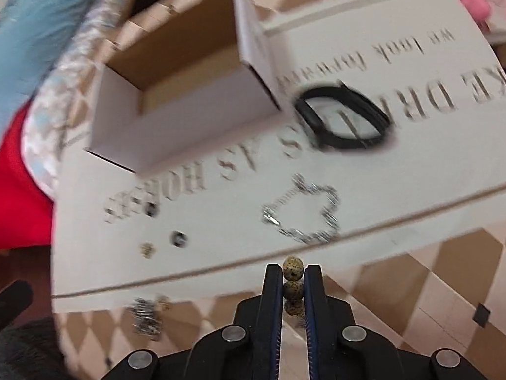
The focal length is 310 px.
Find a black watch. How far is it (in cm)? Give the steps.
Location: (345, 95)
Endpoints: (298, 117), (386, 115)
Size in the image = √((386 - 298)² + (117 - 115)²) = 88 px
True size ≈ 6.7 cm
Depth = focal length × true size / size in the image = 310 × 6.7 / 88 = 23.6 cm
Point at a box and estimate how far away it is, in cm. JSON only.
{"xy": [221, 57], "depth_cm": 30.6}
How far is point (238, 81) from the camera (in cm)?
21.5
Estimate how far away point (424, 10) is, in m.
0.249
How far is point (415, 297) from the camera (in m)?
0.195
